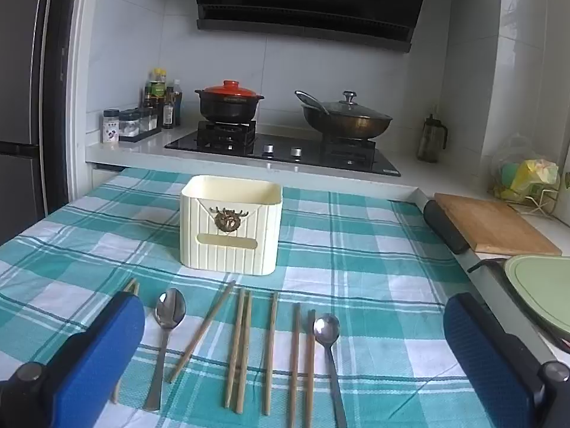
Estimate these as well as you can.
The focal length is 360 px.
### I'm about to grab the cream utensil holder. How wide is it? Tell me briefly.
Maybe 157 millimeters.

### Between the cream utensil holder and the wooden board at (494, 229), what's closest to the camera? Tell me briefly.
The cream utensil holder, I think.

